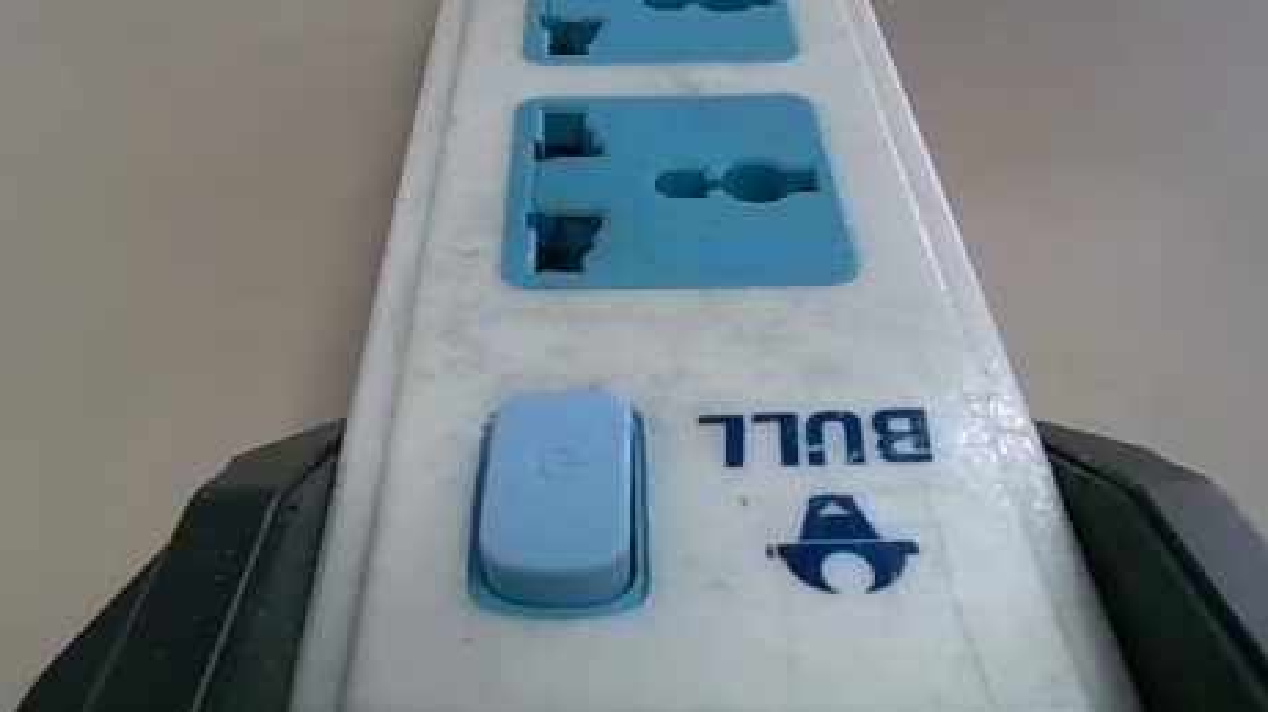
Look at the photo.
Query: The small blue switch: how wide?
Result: 0.01 meters.
